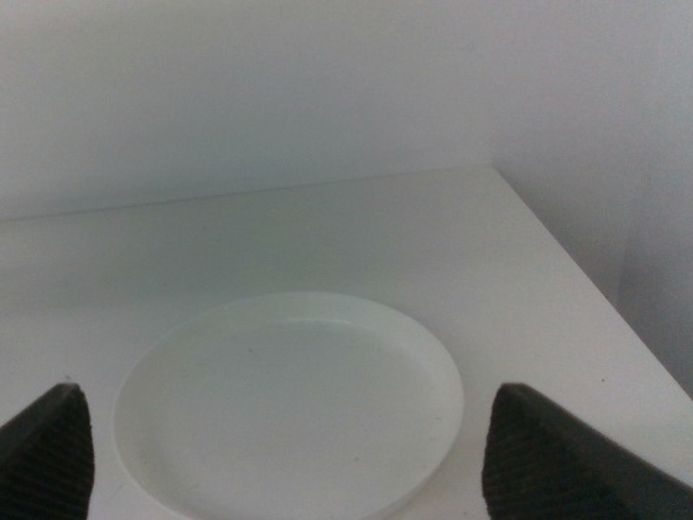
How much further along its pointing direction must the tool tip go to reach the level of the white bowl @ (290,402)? 8.5 in
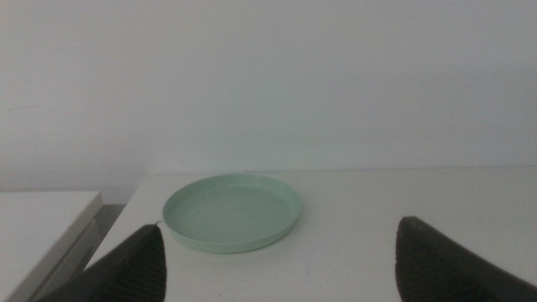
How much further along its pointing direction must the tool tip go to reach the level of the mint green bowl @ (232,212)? 14.4 in
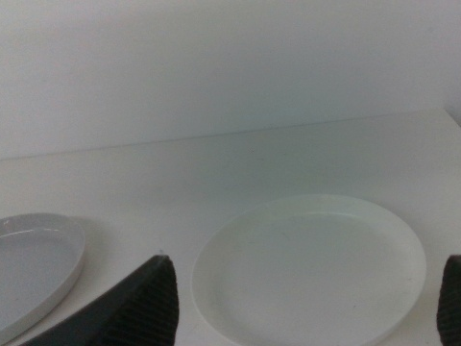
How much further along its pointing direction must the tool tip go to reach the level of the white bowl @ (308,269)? 8.4 in
